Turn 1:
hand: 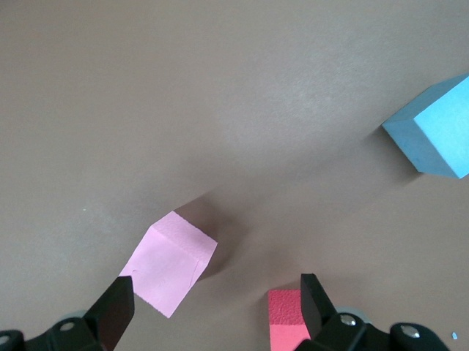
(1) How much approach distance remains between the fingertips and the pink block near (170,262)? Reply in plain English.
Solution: Approximately 81 mm.
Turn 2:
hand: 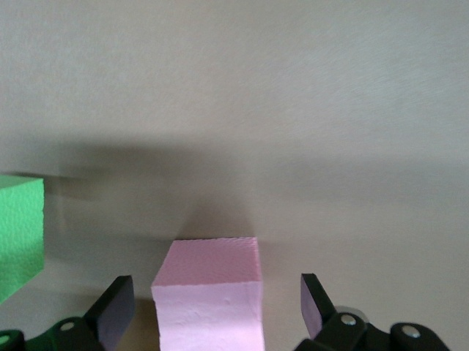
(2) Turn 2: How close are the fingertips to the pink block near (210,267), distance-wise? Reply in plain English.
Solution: About 8 mm.
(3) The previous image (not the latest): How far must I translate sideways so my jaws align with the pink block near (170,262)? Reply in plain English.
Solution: Should be 46 mm left.
